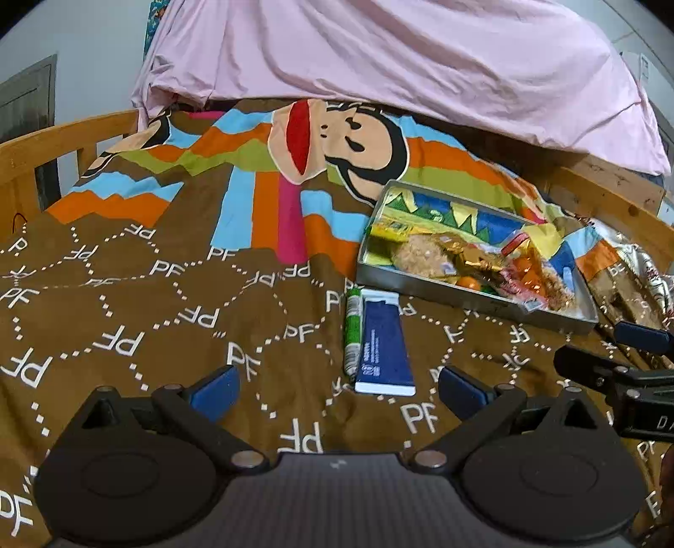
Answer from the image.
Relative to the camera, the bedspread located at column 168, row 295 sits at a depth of 24.0 cm.
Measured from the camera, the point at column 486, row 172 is 62.0 cm away.
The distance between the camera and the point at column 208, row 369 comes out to 18.8 cm.
